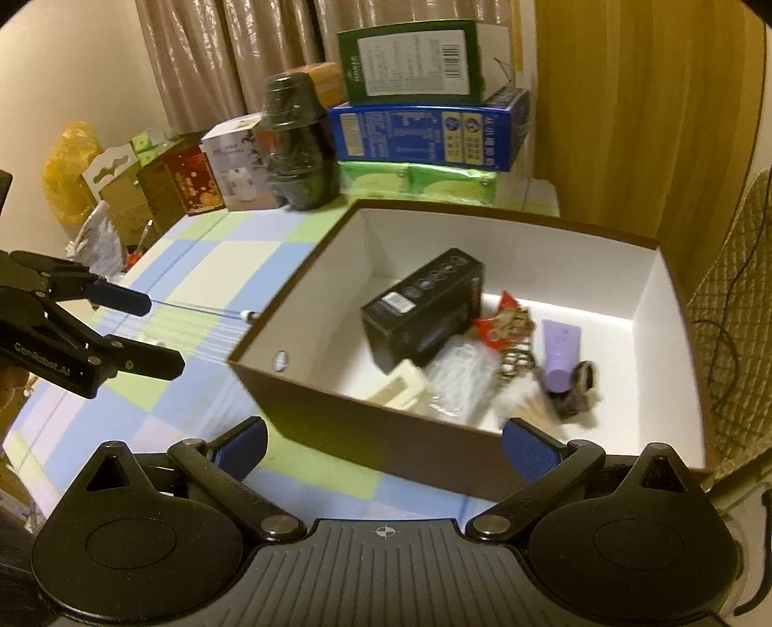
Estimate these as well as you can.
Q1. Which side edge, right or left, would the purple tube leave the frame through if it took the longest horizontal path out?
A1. Left

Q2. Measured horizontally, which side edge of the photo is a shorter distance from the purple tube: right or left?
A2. Right

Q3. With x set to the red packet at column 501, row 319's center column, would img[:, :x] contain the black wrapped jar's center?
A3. Yes

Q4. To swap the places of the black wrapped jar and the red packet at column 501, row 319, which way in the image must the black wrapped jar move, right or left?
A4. Right

